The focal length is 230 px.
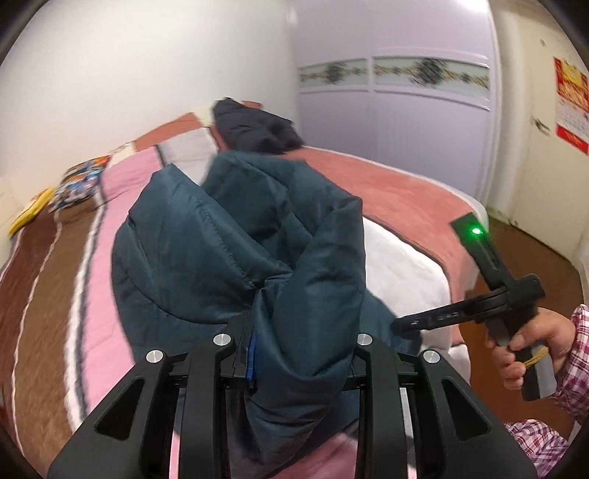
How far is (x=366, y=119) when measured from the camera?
148.8cm

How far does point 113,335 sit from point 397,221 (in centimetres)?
65.3

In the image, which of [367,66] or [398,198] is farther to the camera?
[367,66]

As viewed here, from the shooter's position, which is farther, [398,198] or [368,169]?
[368,169]

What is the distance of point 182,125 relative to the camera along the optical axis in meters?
1.291

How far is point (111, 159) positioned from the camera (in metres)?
1.053

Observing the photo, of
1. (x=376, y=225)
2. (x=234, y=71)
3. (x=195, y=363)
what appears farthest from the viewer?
(x=234, y=71)

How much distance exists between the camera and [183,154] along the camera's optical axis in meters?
1.163

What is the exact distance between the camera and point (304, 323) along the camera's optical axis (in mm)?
80

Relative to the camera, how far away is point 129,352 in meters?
0.267

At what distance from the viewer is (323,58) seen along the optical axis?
1.483m

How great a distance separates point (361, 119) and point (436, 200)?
126.8 cm

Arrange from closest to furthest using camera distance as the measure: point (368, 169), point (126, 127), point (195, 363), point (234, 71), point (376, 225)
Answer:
point (195, 363) → point (376, 225) → point (368, 169) → point (126, 127) → point (234, 71)

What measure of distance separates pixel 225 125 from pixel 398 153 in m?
1.176

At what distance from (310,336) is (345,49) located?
200.1 centimetres

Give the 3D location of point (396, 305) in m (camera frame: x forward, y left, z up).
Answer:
(0.332, -0.171, -0.105)

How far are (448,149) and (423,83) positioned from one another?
458 millimetres

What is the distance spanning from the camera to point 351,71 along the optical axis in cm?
136.5

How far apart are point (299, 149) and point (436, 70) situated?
1046 mm

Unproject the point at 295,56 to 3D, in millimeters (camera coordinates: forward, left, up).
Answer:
(1665, -36, 1759)

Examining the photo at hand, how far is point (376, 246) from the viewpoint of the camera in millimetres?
462

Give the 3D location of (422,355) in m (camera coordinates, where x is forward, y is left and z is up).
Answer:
(0.067, -0.049, -0.043)

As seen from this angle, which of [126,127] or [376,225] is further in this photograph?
[126,127]
